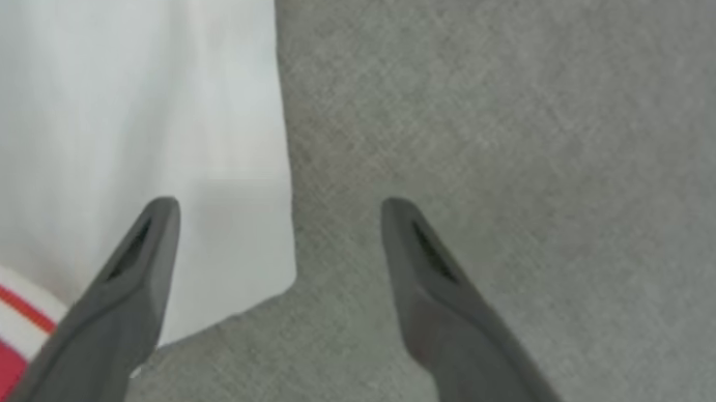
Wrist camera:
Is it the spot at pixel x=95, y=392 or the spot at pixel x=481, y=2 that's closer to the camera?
The spot at pixel x=95, y=392 is the nearer one.
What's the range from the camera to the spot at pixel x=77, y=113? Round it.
4 inches.
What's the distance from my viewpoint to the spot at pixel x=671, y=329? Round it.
8 inches.
